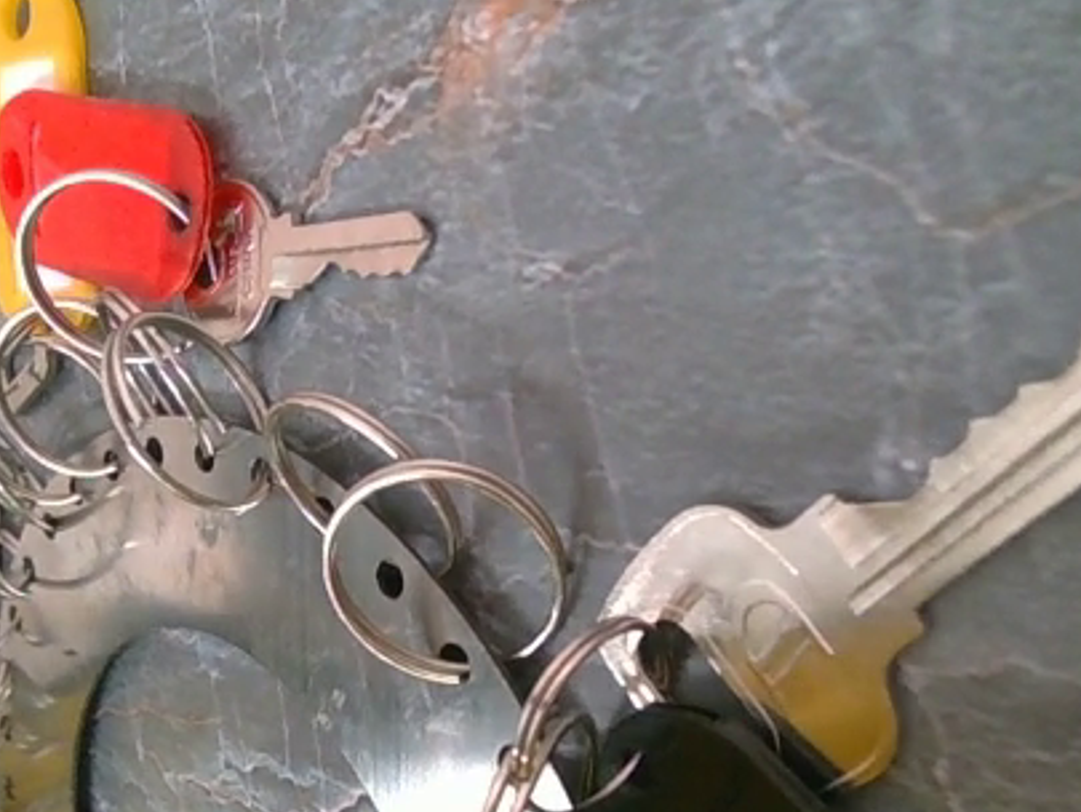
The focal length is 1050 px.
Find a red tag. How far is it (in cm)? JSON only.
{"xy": [102, 233], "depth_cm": 11.8}
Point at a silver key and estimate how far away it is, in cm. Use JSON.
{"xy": [804, 610], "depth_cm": 8.0}
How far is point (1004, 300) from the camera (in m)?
0.068
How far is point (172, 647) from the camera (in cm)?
14.4
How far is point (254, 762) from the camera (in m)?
0.135
